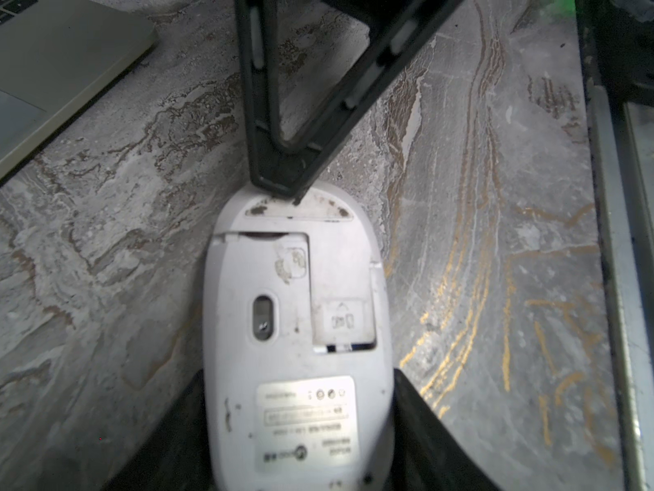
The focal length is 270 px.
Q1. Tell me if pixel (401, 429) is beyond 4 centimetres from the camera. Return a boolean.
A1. true

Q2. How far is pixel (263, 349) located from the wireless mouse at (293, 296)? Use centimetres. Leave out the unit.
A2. 1.5

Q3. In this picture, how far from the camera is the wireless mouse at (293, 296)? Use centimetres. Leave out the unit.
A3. 7.9

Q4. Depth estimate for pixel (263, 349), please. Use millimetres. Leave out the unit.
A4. 75

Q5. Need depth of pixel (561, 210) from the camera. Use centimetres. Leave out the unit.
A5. 14.3

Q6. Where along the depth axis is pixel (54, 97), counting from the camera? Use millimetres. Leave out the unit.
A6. 132

